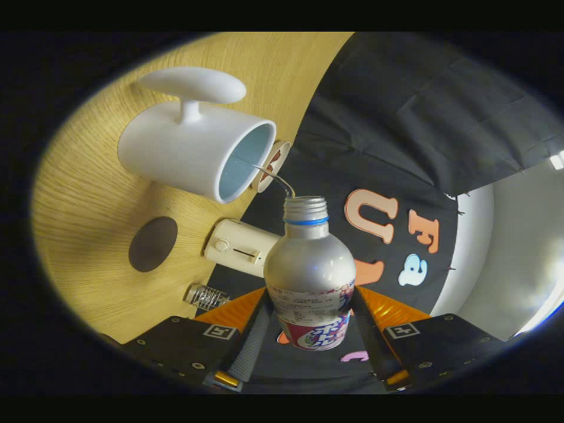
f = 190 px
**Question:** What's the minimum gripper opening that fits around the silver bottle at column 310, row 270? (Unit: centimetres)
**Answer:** 5.8 cm.

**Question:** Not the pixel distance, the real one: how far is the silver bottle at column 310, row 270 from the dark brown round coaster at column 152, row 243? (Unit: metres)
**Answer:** 0.205 m.

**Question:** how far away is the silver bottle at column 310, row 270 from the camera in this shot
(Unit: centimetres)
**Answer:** 10.6 cm.

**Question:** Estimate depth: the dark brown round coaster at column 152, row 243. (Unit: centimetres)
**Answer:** 17.9 cm.

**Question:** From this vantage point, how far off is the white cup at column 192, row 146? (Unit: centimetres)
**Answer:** 7.8 cm.

